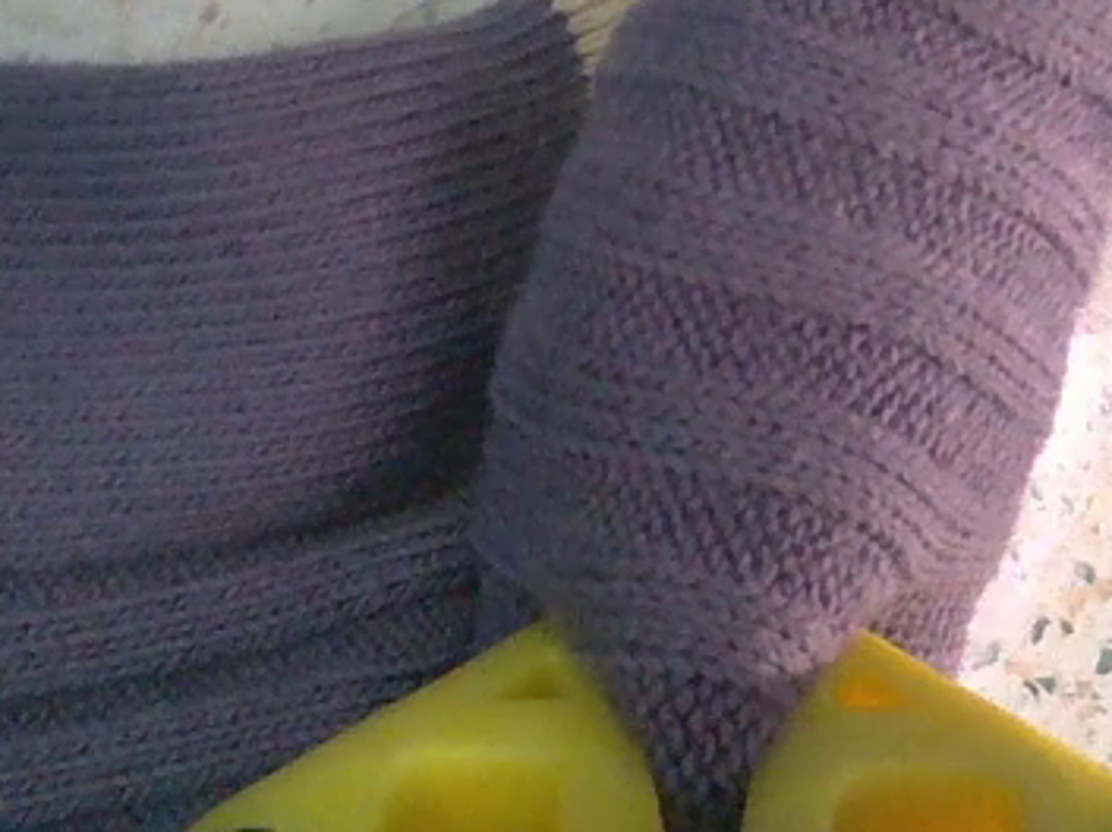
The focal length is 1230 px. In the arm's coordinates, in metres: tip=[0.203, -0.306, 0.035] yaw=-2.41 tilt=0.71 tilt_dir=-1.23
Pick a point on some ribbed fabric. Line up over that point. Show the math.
Ribbed fabric: at (779, 370)
Going straight down, the gripper lands at: (618, 658)
Gap right in the picture ≈ -0.001 m
Gap up in the picture ≈ 0.025 m
Picture right, in the arm's axes = (cos(yaw), sin(yaw)) = (cos(-2.41), sin(-2.41)) = (-0.744, -0.668)
Picture up, in the arm's axes = (-sin(yaw), cos(yaw)) = (0.668, -0.744)
Move = gap right × picture right + gap up × picture up = -0.001 × (-0.744, -0.668) + 0.025 × (0.668, -0.744) = (0.017, -0.018) m
Goal = tip + move = (0.203, -0.306) + (0.017, -0.018) = (0.220, -0.324) m
Length of the move = √(0.017² + (-0.018)²) = 0.025 m
Lined up already (within 0.02 m)? 0.025 ≥ 0.02, so no
